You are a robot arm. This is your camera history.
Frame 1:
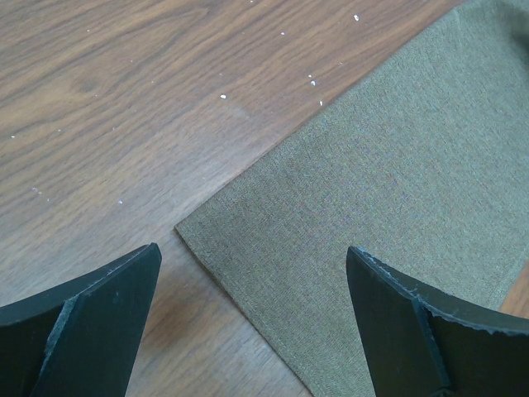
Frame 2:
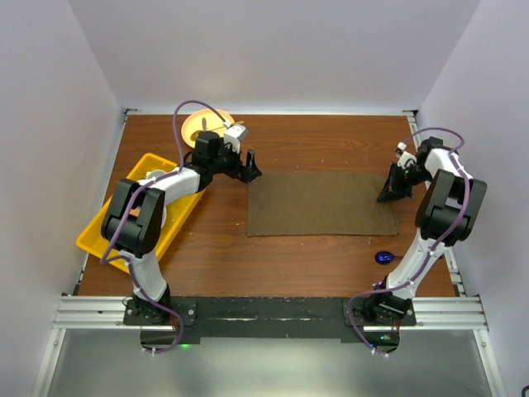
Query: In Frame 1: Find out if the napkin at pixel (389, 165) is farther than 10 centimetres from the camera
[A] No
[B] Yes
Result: B
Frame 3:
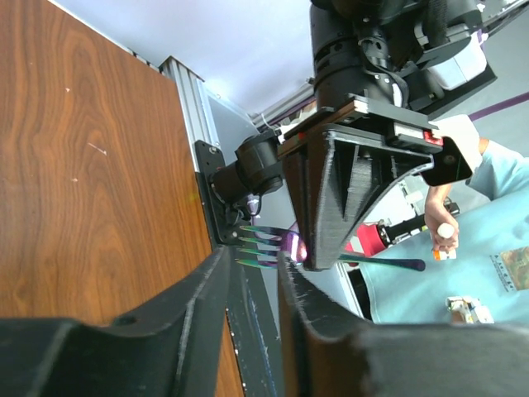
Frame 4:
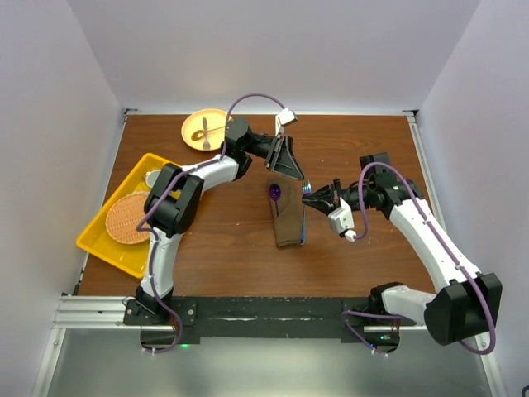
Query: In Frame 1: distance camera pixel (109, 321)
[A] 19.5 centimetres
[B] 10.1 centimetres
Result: B
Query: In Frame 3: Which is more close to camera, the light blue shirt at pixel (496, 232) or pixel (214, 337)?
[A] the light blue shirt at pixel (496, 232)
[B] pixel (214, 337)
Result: B
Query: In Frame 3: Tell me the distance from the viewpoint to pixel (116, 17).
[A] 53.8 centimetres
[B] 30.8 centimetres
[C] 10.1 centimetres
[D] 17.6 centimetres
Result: A
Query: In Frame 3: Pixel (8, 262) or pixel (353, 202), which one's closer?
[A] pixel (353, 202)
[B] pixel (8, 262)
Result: A
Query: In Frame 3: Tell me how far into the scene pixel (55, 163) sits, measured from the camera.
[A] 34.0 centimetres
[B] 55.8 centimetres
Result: A
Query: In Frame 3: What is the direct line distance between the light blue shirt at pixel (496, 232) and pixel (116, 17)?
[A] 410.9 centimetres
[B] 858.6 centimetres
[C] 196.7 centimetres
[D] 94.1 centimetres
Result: D
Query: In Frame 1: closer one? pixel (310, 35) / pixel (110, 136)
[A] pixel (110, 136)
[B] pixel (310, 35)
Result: A
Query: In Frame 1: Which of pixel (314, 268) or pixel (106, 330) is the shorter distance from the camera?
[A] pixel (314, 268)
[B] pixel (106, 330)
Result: B
